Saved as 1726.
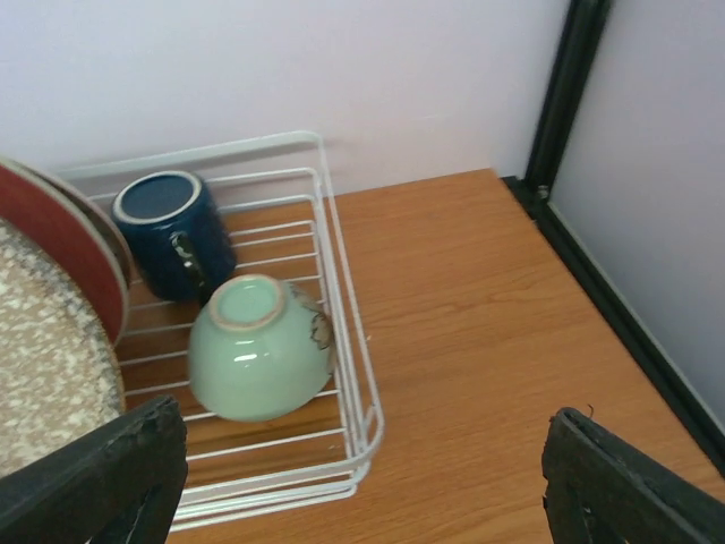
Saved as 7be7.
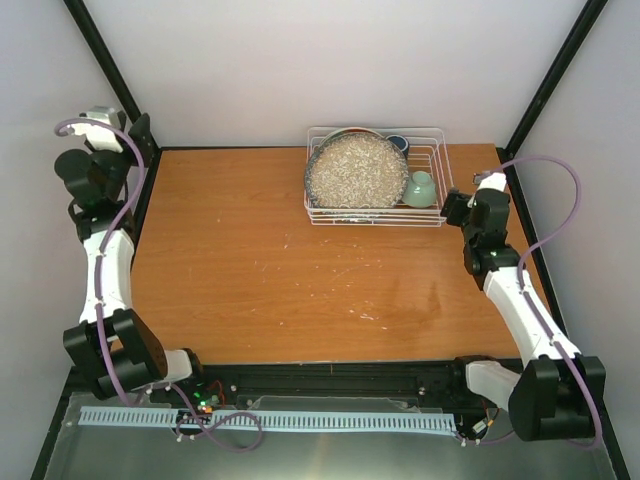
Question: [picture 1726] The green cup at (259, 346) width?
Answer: 102 mm

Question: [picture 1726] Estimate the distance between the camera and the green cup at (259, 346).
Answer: 296 mm

